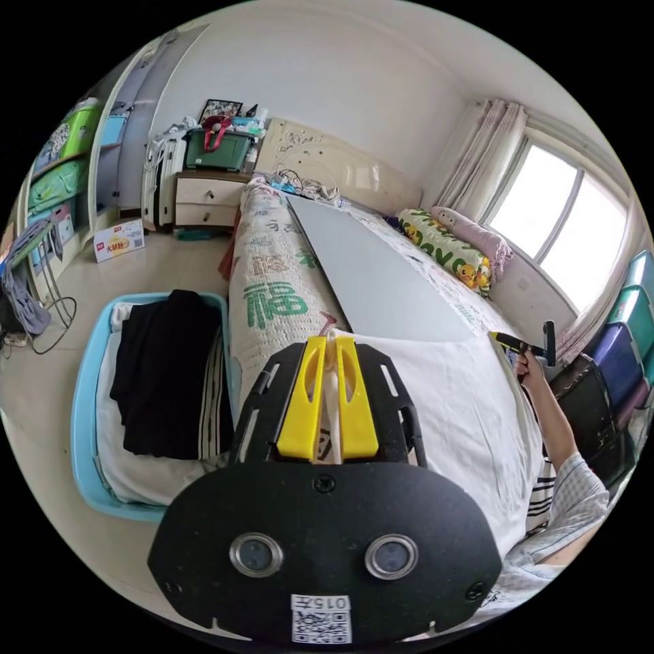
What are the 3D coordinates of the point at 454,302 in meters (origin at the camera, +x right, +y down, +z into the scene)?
(0.742, -0.175, 0.974)

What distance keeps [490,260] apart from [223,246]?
303.6 cm

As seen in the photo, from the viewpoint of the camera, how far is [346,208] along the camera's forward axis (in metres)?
1.975

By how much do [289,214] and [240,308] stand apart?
0.901 meters

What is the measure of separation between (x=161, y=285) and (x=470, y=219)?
12.762 ft

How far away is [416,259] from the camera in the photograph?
1341 mm

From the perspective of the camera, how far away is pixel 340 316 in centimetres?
43.9

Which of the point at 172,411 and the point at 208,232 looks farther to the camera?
the point at 208,232

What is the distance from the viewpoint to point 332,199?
6.111 feet

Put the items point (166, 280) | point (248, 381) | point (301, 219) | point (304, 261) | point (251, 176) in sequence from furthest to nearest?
point (251, 176)
point (166, 280)
point (301, 219)
point (304, 261)
point (248, 381)

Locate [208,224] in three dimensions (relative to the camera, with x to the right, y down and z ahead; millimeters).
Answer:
(-1305, -1173, 1627)

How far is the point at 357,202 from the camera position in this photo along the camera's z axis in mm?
2592

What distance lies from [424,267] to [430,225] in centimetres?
135.5

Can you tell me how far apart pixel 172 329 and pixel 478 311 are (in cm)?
174.9

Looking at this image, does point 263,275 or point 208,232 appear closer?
point 263,275

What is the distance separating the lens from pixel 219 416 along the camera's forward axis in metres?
0.473

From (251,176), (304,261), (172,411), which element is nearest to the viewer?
(172,411)

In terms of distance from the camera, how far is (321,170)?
2088mm

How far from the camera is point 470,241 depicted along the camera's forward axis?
1776 mm

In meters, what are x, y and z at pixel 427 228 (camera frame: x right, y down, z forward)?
(1.262, -1.330, 2.037)

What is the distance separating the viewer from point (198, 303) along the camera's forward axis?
61.9cm

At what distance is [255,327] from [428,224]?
2.633m
